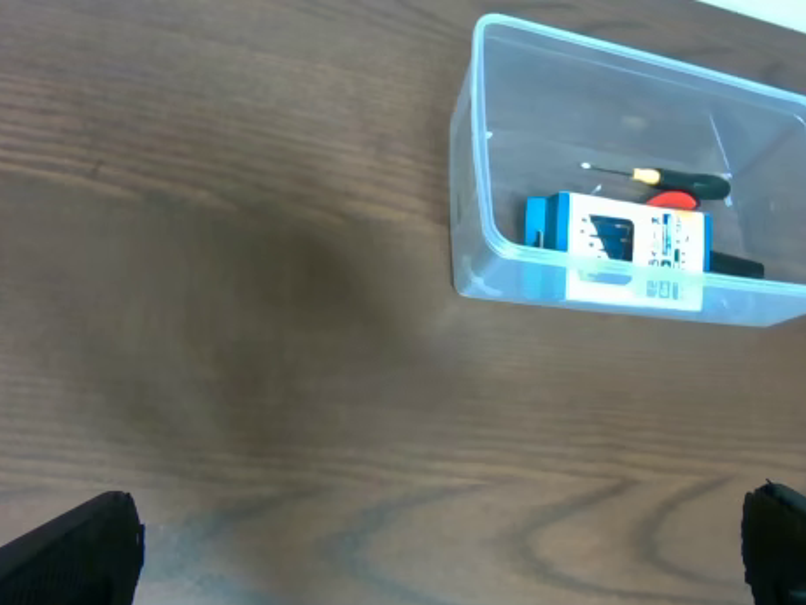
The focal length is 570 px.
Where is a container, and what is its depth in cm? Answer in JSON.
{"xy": [572, 99], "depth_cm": 46.2}
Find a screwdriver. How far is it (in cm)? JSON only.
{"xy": [705, 185], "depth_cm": 50.5}
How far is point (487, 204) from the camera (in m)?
0.33
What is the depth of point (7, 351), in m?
0.31
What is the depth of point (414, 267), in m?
0.41
